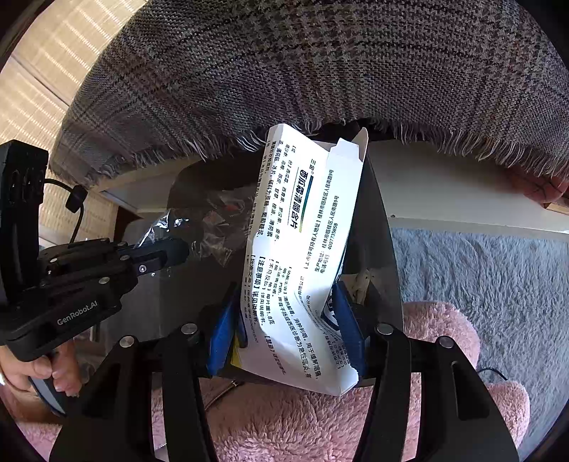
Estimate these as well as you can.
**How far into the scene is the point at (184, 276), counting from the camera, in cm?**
17 centimeters

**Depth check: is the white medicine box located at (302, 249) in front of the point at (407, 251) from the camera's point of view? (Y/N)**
Y

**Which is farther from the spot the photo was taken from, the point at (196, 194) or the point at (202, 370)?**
the point at (196, 194)

